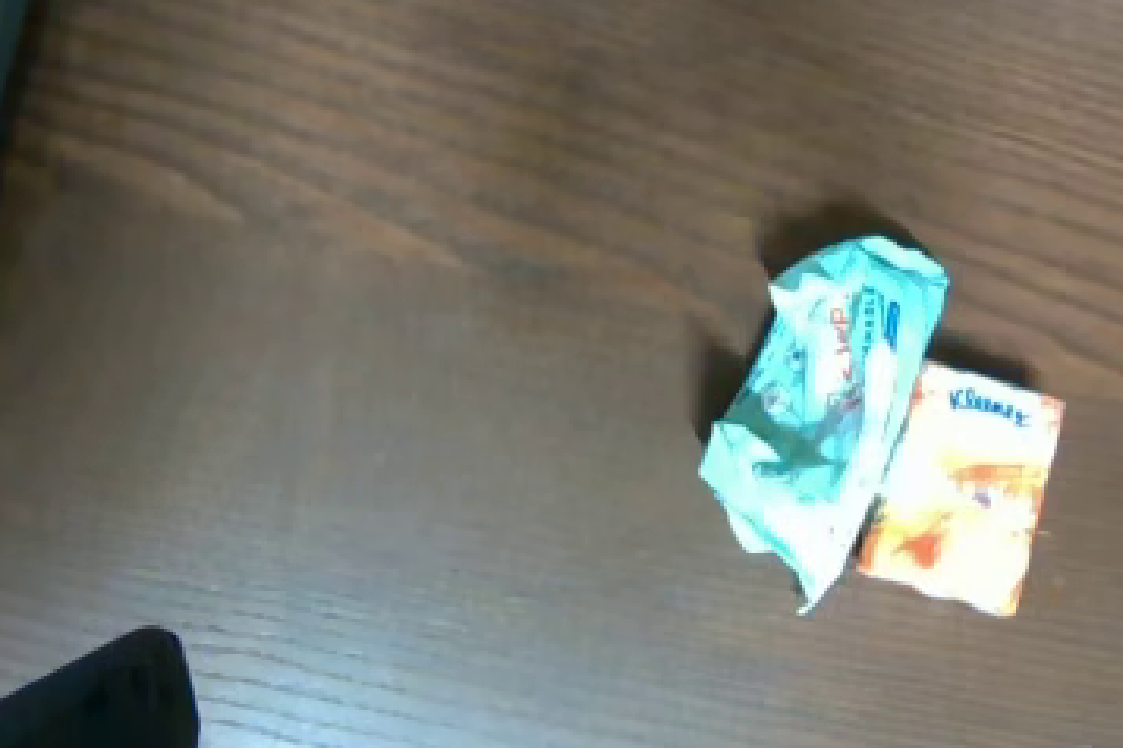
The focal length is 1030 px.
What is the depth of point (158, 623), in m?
0.312
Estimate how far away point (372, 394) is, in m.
0.331
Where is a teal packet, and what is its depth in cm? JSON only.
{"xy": [794, 469], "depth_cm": 30.8}
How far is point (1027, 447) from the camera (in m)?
0.333
